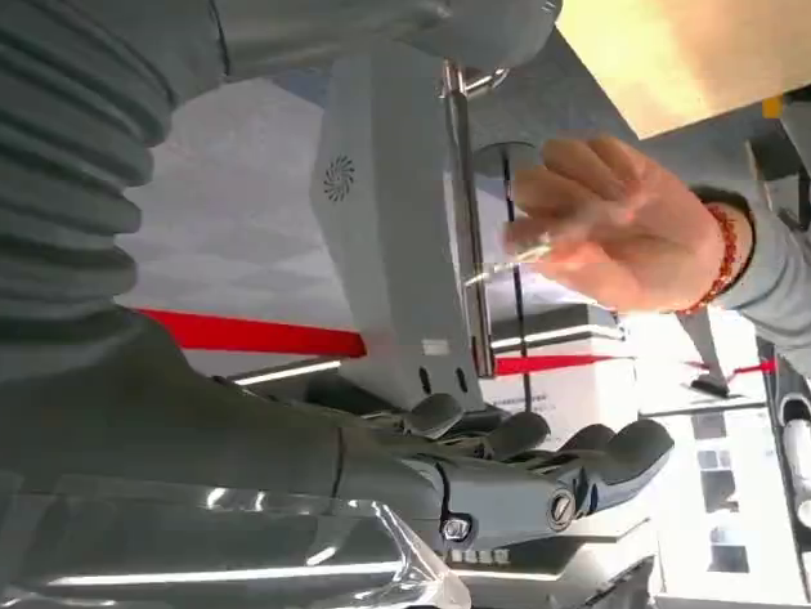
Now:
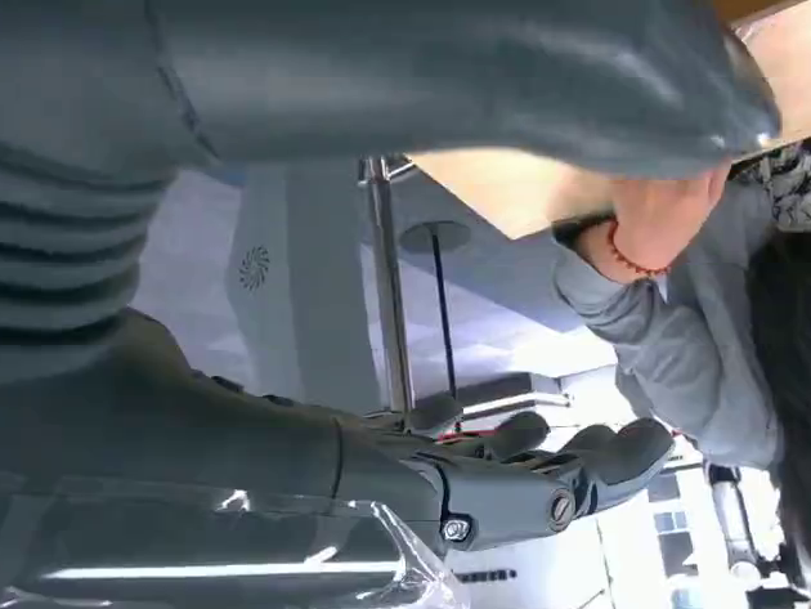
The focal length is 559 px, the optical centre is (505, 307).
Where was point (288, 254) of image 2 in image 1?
[373, 164]
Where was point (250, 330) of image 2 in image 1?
[334, 240]
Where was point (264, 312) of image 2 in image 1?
[348, 222]
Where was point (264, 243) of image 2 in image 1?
[348, 153]
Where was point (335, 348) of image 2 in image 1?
[417, 262]
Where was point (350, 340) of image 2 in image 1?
[432, 255]
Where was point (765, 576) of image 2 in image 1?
out of view
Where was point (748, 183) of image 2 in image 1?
out of view
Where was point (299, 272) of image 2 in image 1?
[383, 183]
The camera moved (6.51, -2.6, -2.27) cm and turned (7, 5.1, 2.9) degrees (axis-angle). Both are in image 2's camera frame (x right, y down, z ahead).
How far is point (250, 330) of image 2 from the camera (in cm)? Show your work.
Same point in image 1: (334, 240)
Lens distortion: small
Without the rotation = (334, 240) rotated by (-7, -5.1, -2.9) degrees = (278, 318)
Parallax in x = 278 - 250 = 28 px
Pixels from centre = 278 - 505 = -227 px
Depth = (focal length · move right - pixels from centre · move ahead) / parallax = (559 · 6.51 - (-227) · (-2.27)) / 28 = (3639.09 - 515.29) / 28 = 3123.8 / 28 = 111.6 cm
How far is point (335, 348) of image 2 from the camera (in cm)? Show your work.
Same point in image 1: (417, 262)
Lens distortion: small
Without the rotation = (417, 262) rotated by (-7, -5.1, -2.9) degrees = (365, 336)
Parallax in x = 365 - 335 = 30 px
Pixels from centre = 365 - 505 = -140 px
Depth = (focal length · move right - pixels from centre · move ahead) / parallax = (559 · 6.51 - (-140) · (-2.27)) / 30 = (3639.09 - 317.8) / 30 = 3321.29 / 30 = 110.7 cm
